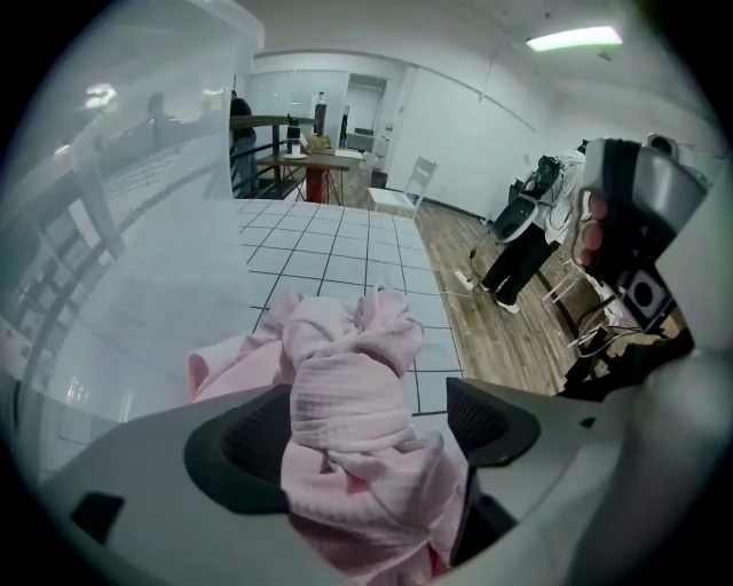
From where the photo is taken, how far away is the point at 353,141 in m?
5.208

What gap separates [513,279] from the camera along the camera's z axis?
4.154 ft

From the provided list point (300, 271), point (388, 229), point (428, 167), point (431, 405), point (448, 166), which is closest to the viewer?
point (431, 405)

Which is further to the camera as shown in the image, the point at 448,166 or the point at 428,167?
the point at 448,166

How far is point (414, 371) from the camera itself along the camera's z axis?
0.196 metres

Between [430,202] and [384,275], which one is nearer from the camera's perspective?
[384,275]

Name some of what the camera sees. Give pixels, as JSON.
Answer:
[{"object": "pink garment", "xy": [356, 388]}]

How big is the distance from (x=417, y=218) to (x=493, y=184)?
1761mm

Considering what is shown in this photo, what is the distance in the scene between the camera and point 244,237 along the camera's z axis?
0.293m

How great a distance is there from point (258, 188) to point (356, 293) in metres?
3.610

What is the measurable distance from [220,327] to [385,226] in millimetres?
395

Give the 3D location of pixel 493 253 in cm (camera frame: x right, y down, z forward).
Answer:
(175.3, -61.0, 209.8)

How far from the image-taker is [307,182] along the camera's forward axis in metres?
1.800

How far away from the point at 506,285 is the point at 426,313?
5.282ft

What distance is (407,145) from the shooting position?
2.194 meters

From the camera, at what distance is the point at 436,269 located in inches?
63.08

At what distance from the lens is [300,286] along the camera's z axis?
24.6 centimetres

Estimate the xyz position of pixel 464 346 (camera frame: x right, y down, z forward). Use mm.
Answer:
(677, 353, 1110)
